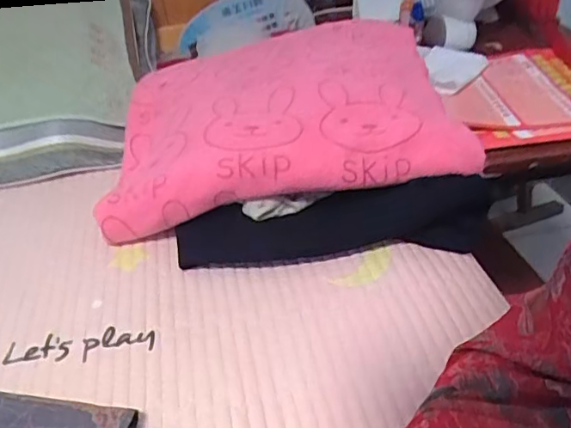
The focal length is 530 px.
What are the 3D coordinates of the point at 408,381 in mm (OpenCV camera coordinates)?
(80, 110, 351)

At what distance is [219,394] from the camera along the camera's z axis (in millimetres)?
349

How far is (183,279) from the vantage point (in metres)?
0.433

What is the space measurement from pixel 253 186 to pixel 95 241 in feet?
0.514

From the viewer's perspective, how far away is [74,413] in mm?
315

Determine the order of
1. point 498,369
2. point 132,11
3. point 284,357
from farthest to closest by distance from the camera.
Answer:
1. point 132,11
2. point 284,357
3. point 498,369

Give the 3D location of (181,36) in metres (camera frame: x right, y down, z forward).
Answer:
(-0.156, -0.267, 0.805)

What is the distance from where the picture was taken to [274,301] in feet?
1.346

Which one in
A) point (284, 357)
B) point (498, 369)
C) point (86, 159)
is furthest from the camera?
point (86, 159)

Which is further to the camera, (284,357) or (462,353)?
(284,357)

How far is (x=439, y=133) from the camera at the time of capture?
0.432 metres

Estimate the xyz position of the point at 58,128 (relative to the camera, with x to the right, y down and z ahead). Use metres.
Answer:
(-0.243, -0.092, 0.572)

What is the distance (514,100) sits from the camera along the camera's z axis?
0.609 m

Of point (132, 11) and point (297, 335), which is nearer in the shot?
point (297, 335)

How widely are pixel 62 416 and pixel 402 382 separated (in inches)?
8.31

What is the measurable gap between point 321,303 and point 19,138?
1.234 feet

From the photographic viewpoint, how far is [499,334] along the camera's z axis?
311mm

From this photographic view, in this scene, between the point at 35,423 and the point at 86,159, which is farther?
the point at 86,159

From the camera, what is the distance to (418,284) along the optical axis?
0.407 metres

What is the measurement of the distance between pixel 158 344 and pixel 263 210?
0.134 meters

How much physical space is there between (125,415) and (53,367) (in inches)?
3.35

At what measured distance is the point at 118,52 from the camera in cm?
74.9
